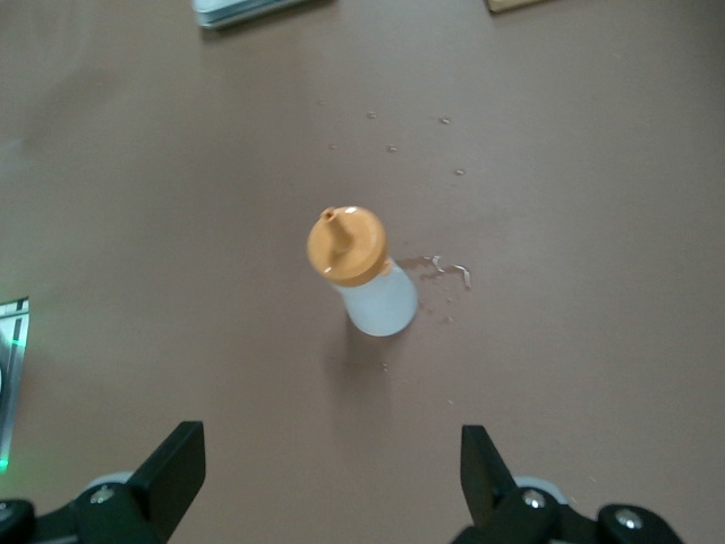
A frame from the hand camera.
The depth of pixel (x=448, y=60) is 20.5 inches.
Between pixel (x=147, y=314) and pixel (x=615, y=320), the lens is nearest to pixel (x=615, y=320).
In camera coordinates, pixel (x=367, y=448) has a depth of 15.7 inches.
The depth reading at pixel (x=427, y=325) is 16.7 inches.
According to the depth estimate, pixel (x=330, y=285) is 18.0 inches from the camera.
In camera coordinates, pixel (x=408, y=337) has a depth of 16.7 inches.
